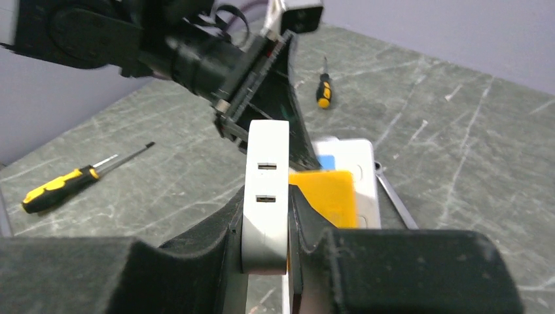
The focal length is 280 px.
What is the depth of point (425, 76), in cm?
49.7
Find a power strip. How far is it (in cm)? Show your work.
Location: (264, 235)
Edge pixels: (264, 274), (266, 120)
Size in the image = sqrt((266 - 264)^2 + (274 - 120)^2) = 154 px
Real size: about 5.9 cm
Distance = focal length * real size / size in the image = 280 * 5.9 / 154 = 10.7 cm
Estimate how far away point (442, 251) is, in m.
0.033
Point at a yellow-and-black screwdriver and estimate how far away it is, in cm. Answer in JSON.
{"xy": [54, 192], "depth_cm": 41.7}
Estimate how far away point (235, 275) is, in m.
0.087
